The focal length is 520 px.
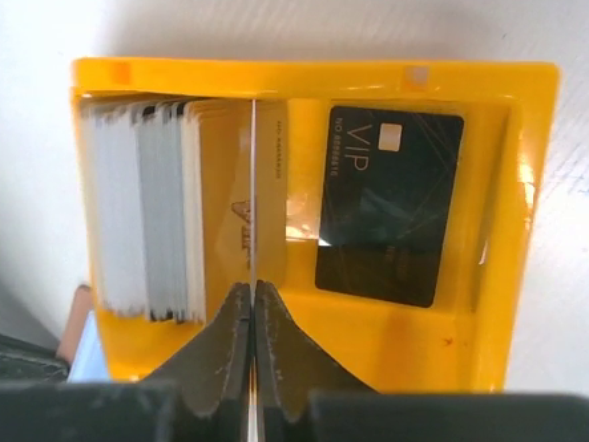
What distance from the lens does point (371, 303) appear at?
0.770ft

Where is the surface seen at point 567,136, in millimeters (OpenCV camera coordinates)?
(106, -33, 207)

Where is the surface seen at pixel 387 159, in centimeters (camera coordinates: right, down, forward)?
(3.8, -2.5, 21.4)

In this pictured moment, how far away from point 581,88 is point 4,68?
0.869ft

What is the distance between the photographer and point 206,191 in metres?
0.185

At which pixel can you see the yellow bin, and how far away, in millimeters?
[310, 76], 138 millimeters

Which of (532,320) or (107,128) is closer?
(107,128)

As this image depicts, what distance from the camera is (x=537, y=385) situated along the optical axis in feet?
0.824

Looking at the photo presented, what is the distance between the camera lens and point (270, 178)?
0.213m

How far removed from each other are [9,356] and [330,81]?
24.1 cm

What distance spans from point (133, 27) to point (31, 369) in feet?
0.648

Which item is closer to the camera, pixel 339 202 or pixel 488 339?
pixel 488 339

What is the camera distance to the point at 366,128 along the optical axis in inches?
8.35

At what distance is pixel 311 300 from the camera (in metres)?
0.238

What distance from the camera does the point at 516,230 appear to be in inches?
5.64

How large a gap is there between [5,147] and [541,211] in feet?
0.876

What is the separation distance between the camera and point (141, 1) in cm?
22.6

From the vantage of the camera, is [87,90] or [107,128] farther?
[107,128]
